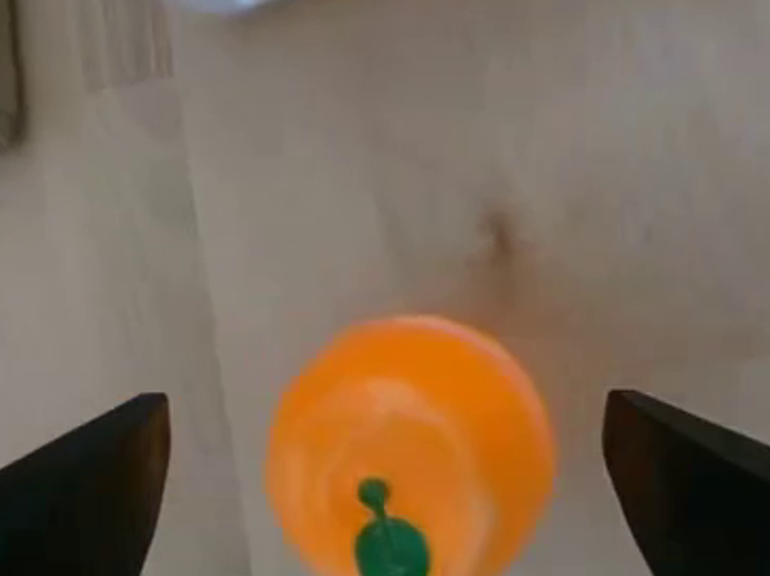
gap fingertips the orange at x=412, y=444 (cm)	0.7
